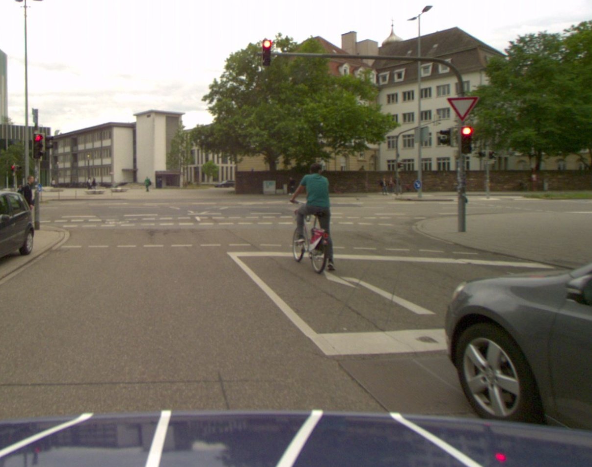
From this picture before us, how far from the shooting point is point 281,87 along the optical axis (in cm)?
4434

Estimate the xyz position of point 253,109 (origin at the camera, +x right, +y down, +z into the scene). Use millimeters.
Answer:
(-4213, -12160, 43517)

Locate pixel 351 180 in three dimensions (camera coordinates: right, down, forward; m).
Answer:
(5.07, -5.50, 48.73)

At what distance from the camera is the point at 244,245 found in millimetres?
11521

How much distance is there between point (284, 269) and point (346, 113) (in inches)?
1377

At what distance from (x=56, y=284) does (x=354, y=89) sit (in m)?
46.0

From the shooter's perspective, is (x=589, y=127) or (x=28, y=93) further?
(x=589, y=127)

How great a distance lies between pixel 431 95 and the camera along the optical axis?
67.3m

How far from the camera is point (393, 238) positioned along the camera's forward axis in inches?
569

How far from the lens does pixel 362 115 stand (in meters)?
44.6

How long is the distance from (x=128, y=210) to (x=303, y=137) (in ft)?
71.2

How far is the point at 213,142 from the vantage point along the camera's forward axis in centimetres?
4757

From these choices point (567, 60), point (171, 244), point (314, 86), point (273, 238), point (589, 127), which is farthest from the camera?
point (567, 60)

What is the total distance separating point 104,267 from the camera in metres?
8.41

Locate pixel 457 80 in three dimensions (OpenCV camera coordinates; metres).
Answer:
(19.93, -20.18, 64.70)

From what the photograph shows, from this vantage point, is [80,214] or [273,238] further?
[80,214]

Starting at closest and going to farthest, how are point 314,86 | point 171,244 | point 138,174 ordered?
point 171,244
point 314,86
point 138,174

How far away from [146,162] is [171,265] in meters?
67.6

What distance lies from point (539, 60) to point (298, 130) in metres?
28.4

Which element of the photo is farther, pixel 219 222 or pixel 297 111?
pixel 297 111

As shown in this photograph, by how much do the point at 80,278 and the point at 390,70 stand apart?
70195 mm

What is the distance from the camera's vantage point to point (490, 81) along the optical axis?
63573 mm

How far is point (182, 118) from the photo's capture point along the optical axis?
239 feet
